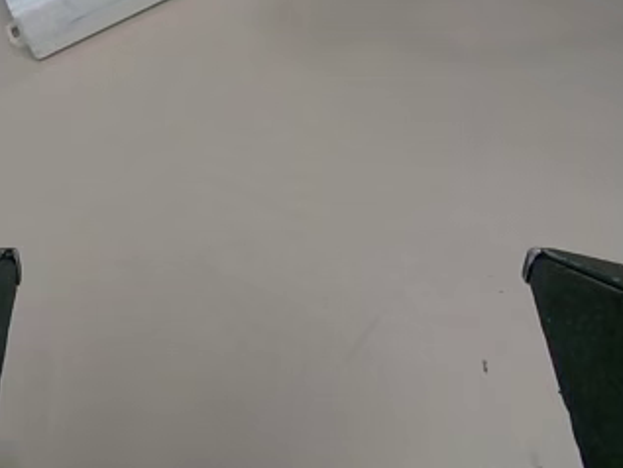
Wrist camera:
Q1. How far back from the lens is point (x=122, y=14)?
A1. I'd estimate 0.376 meters.

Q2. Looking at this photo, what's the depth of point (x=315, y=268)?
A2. I'd say 0.286 meters.

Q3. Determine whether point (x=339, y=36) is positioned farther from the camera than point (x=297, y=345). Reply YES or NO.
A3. YES

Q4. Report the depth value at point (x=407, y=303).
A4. Depth: 0.274 meters.

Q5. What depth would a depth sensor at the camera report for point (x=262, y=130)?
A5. Its depth is about 0.326 meters.

